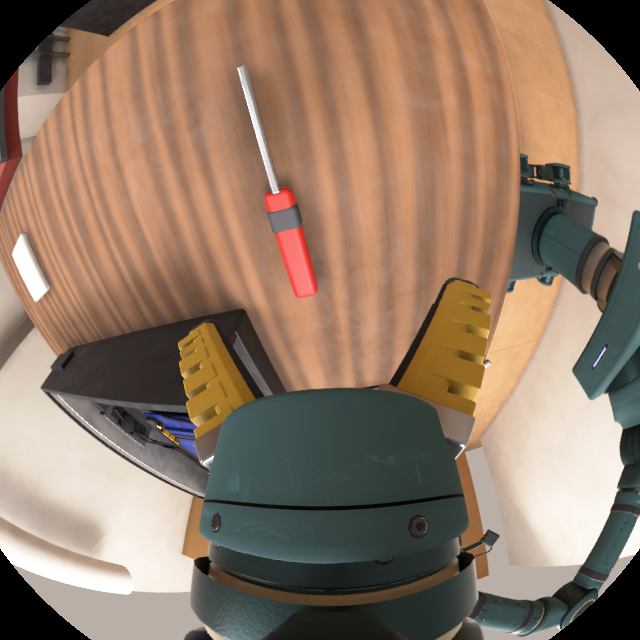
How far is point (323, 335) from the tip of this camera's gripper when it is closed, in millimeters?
257

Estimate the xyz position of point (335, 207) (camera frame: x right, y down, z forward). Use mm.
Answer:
(18, -130, 254)

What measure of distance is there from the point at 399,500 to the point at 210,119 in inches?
12.96

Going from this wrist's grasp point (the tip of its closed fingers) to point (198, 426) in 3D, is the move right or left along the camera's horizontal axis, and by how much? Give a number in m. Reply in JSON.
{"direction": "left", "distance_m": 0.047}

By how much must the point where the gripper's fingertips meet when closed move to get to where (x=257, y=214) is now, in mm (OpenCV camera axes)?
(-80, -128, 141)

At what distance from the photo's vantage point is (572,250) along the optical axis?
0.31m

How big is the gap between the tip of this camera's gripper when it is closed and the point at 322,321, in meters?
0.24

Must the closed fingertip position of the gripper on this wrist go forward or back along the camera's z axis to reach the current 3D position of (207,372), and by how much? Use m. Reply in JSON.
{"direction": "back", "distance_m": 0.037}

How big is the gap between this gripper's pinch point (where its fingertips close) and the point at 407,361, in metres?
0.05

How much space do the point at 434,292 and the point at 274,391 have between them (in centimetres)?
30.7

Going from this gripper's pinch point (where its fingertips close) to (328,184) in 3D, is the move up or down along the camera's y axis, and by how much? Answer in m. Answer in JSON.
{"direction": "up", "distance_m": 0.154}

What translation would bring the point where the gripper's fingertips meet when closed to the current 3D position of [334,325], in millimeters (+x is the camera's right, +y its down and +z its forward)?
(17, 7, 243)

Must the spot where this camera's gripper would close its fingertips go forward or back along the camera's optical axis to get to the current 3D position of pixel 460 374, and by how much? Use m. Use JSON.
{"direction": "back", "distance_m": 0.060}

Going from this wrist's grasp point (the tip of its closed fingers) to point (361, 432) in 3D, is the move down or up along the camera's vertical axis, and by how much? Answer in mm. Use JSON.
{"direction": "down", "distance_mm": 18}

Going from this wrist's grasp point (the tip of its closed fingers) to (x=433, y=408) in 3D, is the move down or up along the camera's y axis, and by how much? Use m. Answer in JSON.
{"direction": "down", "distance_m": 0.020}

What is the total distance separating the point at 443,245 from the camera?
0.900 feet

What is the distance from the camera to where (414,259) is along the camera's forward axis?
0.29 m

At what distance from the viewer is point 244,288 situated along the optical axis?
0.32 m

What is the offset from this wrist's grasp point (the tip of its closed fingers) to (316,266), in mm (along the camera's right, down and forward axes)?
(-10, -70, 183)

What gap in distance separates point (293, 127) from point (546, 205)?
67.9cm
